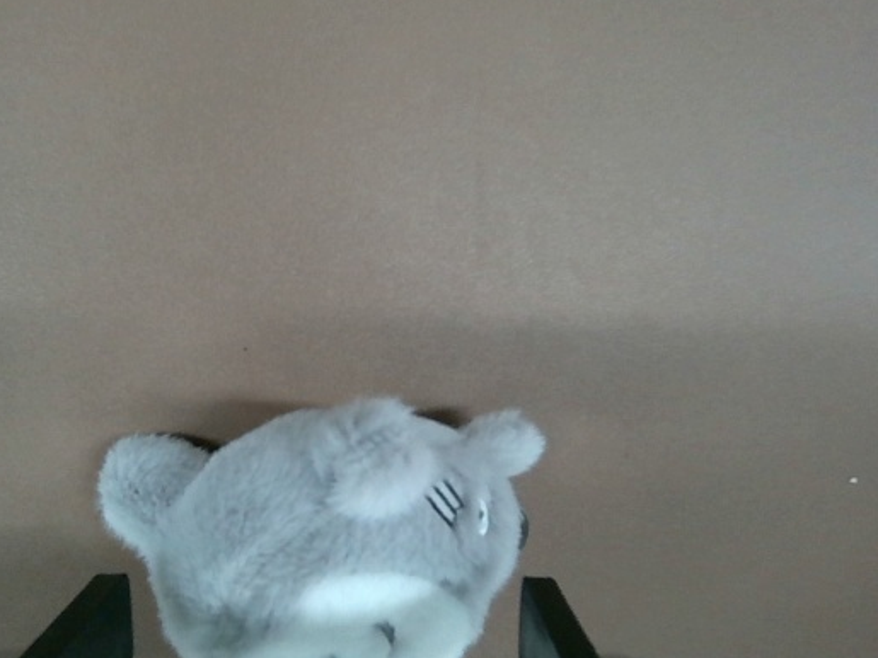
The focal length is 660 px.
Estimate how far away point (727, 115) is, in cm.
22.1
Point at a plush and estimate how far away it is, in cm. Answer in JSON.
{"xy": [329, 554], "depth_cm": 13.2}
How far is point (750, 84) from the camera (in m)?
0.22
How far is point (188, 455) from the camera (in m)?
0.18
